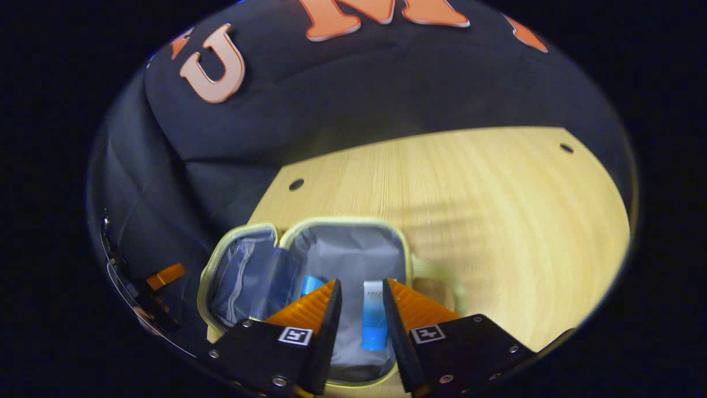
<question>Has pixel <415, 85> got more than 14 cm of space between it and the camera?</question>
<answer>yes</answer>
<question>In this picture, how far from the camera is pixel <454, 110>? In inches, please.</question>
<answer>14.7 in</answer>
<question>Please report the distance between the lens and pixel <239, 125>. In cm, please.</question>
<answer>42.6 cm</answer>
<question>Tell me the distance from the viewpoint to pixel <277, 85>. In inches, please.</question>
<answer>13.8 in</answer>
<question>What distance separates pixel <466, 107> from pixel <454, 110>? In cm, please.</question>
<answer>3.5 cm</answer>
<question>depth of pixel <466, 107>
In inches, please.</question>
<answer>14.0 in</answer>
